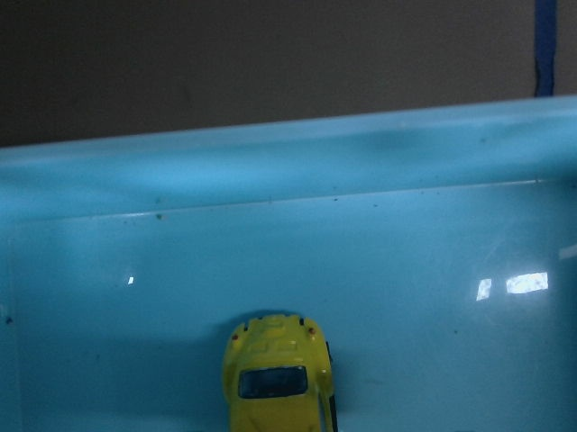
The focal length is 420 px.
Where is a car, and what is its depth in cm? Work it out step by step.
Pixel: (277, 373)
Edges: (223, 373), (331, 373)
Apparent size = 331 - 223 = 108 px
True size ≈ 4.5 cm
Depth = focal length * true size / apparent size = 420 * 4.5 / 108 = 17.5 cm
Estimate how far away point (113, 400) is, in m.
0.198
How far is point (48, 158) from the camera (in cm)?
10.0
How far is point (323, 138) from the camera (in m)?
0.098
